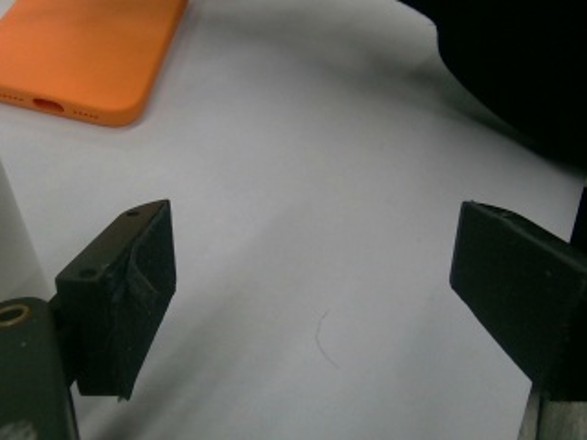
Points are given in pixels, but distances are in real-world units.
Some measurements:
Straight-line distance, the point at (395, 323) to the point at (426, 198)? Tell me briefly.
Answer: Straight line: 7.4 cm.
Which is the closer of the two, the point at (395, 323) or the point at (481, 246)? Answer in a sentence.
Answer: The point at (481, 246) is closer.
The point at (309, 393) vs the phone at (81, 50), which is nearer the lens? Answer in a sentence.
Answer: That would be the point at (309, 393).
